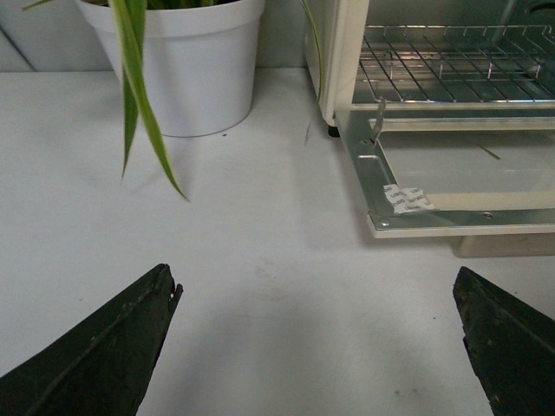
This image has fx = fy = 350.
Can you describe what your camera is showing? Your two dark gripper fingers are over a pale surface, with a leafy plant in a white pot at the back left and a small oven with its door open at the back right.
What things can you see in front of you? A potted plant and an open toaster oven
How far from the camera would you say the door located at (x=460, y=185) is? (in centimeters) 31.2 cm.
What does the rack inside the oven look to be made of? Metal wire
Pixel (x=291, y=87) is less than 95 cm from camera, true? Yes.
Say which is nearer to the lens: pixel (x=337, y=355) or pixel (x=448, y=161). Pixel (x=337, y=355).
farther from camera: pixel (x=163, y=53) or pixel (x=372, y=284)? Pixel (x=163, y=53).
